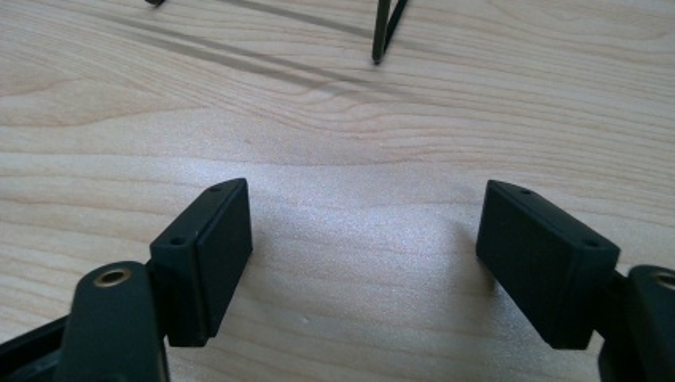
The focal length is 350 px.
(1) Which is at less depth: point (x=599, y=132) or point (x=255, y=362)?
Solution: Point (x=255, y=362)
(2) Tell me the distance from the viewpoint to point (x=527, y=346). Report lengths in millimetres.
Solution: 94 millimeters
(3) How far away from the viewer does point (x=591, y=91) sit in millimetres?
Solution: 137 millimeters
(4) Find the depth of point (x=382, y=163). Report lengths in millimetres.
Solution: 120 millimeters
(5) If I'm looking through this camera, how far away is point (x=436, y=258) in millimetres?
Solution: 105 millimeters
